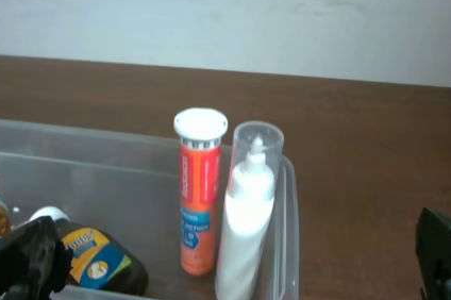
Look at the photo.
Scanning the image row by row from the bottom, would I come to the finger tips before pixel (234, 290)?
No.

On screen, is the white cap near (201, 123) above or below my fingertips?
The white cap near (201, 123) appears above the fingertips in the 2D image.

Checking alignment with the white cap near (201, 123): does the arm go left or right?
Going by the photo, left.

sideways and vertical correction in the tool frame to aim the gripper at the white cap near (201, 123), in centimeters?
To center the white cap near (201, 123) on the tool axis, the gripper moves 1.5 cm left and 2.9 cm down.

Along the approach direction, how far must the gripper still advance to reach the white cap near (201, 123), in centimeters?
Approx. 12.3 cm.

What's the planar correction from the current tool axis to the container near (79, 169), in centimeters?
Move the gripper 12.7 cm left and 10.2 cm down.

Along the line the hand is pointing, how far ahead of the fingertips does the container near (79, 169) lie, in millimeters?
Estimated 178 mm.

